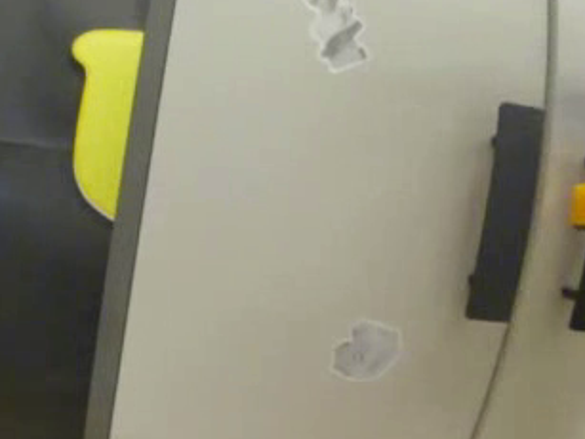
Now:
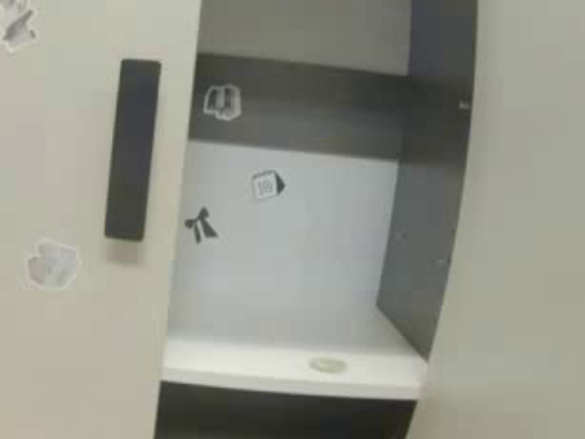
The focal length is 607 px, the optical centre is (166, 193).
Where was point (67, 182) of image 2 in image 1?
[399, 249]
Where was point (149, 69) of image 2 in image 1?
[531, 115]
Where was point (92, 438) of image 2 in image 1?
out of view
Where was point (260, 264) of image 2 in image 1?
hidden
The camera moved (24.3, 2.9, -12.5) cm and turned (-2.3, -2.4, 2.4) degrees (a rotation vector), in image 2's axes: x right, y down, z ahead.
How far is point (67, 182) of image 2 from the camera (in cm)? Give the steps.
Match in image 1: (399, 249)
Lens distortion: too large to triangulate
Depth ≈ 48.4 cm
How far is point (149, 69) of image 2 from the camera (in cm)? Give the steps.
Match in image 1: (531, 115)
Lens distortion: too large to triangulate
Depth ≈ 43.3 cm
